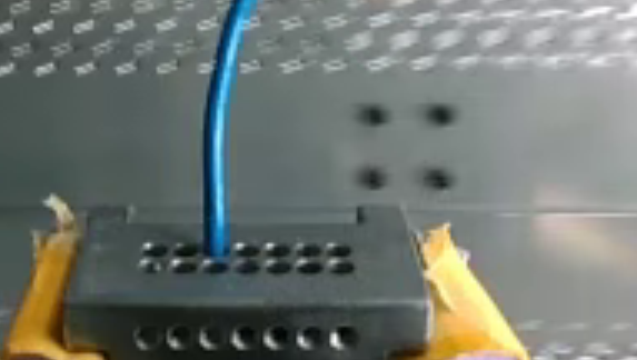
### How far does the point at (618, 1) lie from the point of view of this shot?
around 18.0 in

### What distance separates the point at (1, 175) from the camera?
around 19.1 in

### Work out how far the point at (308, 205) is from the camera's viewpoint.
around 19.0 in

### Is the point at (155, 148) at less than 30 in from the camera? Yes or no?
yes

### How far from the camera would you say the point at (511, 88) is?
around 18.4 in

